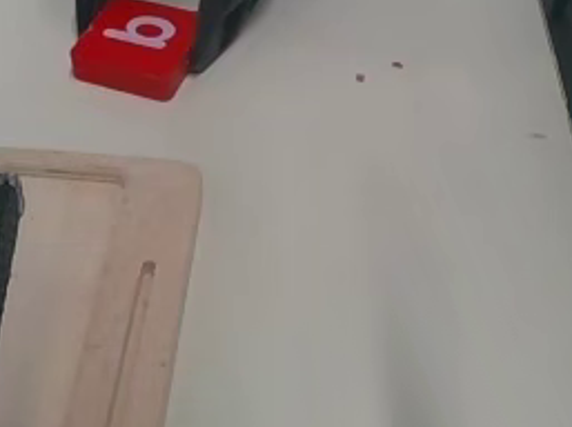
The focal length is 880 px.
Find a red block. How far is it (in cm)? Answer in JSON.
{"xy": [139, 41], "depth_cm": 24.5}
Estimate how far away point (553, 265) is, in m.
0.201
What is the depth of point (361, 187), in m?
0.217
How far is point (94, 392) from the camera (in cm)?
17.2
